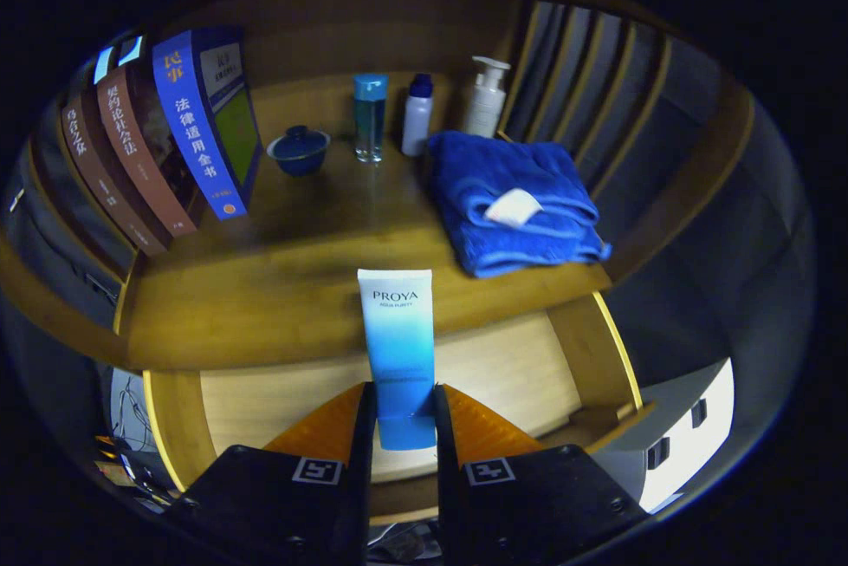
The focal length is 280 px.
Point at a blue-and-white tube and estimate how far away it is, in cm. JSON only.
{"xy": [398, 353], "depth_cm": 14.0}
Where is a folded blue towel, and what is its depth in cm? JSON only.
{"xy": [511, 201], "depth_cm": 22.0}
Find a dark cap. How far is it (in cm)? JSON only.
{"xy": [422, 86], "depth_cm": 25.6}
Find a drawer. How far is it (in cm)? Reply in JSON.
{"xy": [507, 370], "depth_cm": 32.4}
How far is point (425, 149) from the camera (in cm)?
35.1
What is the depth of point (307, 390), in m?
0.290
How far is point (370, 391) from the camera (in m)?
0.134
